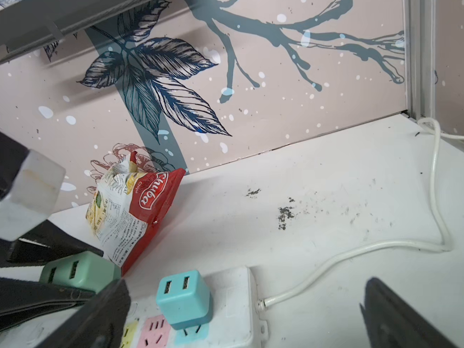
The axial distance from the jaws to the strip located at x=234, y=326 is 7cm.
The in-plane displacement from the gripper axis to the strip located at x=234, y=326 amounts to 1cm left and 15cm down.
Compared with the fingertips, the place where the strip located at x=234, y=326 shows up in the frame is lower.
